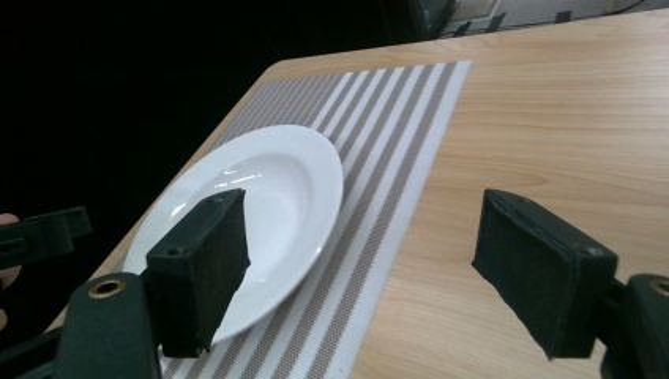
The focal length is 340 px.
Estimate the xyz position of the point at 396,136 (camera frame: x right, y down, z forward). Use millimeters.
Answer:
(57, -48, 309)

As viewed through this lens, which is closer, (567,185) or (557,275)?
(557,275)

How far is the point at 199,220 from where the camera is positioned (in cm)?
8.1

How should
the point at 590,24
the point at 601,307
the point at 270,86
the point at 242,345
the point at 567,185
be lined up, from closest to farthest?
the point at 601,307, the point at 567,185, the point at 242,345, the point at 590,24, the point at 270,86

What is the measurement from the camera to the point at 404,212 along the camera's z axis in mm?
253

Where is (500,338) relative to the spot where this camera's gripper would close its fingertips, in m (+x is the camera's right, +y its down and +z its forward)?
(0.079, 0.069, 0.065)

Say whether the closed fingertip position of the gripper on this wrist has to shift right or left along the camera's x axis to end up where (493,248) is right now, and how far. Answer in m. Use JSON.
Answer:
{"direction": "right", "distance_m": 0.034}

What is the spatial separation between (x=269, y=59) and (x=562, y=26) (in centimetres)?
108.9

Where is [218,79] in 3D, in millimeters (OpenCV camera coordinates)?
(-370, -358, 1103)

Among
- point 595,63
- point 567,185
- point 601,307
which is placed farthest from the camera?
point 595,63

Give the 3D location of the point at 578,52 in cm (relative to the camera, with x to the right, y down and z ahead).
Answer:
(20.2, -11.3, 27.9)

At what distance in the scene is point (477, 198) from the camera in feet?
0.772

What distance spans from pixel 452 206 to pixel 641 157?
11.3 centimetres

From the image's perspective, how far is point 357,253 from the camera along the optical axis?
0.814ft

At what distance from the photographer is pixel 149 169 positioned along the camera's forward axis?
36.80 inches

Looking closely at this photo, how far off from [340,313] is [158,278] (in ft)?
0.573

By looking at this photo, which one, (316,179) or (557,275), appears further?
(316,179)

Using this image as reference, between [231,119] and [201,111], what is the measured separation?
2.134 ft

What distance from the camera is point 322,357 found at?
21.2cm

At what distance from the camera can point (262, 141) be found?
335 millimetres

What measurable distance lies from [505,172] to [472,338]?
0.383 feet

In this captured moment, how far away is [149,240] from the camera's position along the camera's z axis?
31.6 cm

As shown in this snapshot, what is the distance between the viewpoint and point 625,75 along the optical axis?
24.7 cm

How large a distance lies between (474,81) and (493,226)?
26.2 cm

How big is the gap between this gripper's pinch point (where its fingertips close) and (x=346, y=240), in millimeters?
150

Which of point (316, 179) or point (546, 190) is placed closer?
point (546, 190)

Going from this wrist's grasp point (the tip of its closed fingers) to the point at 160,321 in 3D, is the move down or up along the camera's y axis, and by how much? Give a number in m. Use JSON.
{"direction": "down", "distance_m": 0.019}
